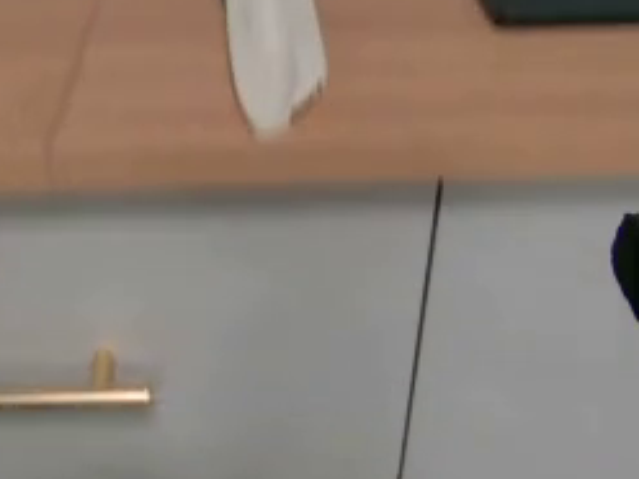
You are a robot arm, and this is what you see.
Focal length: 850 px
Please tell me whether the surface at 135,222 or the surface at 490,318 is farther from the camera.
The surface at 490,318, it's more distant.
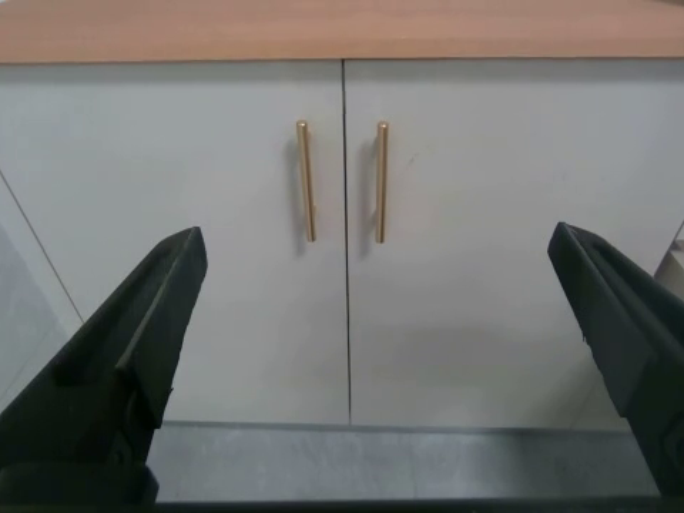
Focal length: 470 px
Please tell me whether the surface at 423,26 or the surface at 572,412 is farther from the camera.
The surface at 572,412, it's more distant.
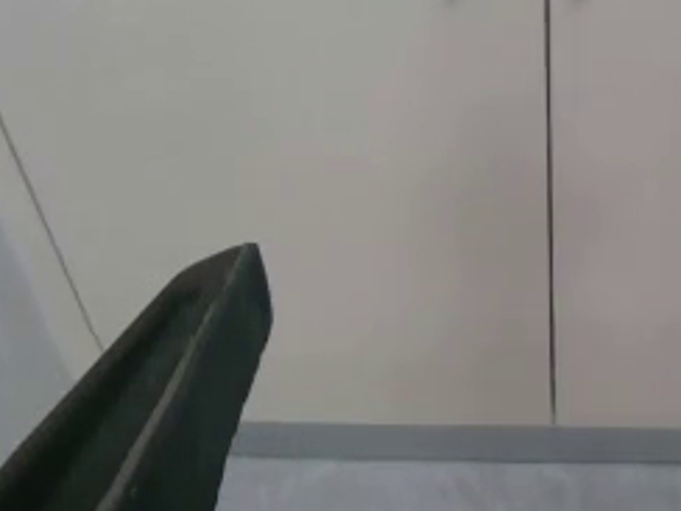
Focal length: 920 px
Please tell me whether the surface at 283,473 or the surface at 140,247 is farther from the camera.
The surface at 283,473, it's more distant.
